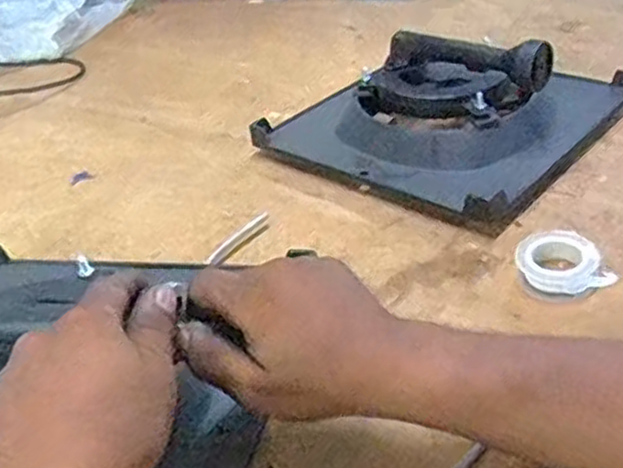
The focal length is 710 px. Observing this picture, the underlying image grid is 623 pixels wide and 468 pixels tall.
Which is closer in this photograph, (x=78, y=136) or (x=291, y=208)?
(x=291, y=208)

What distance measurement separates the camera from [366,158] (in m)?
0.693

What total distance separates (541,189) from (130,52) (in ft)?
2.348

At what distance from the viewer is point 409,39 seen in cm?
72.3

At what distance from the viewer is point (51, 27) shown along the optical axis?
1110mm

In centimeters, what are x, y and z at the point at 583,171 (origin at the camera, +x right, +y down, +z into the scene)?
(25.6, -5.9, 64.3)

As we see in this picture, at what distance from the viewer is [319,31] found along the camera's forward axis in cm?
107.4

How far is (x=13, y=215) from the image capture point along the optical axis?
0.744 meters

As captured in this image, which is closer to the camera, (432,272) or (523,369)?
(523,369)

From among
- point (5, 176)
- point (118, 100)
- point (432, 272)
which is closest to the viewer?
point (432, 272)

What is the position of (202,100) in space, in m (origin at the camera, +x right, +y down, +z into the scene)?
(-0.135, -0.170, 0.916)

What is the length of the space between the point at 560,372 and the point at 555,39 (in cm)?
71.3

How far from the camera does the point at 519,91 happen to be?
654mm

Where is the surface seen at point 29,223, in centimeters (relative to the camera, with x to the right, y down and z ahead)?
(-26.9, -1.2, 72.7)

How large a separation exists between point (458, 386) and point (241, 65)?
2.363ft

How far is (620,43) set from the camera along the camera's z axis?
888mm

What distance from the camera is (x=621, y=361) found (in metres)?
0.354

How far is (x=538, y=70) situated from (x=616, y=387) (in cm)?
37.0

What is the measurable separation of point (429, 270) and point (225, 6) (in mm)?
845

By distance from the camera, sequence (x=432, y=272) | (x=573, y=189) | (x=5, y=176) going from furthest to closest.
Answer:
(x=5, y=176) → (x=573, y=189) → (x=432, y=272)

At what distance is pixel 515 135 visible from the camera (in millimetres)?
651

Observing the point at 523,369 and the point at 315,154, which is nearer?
the point at 523,369

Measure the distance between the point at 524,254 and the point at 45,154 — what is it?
1.884 feet
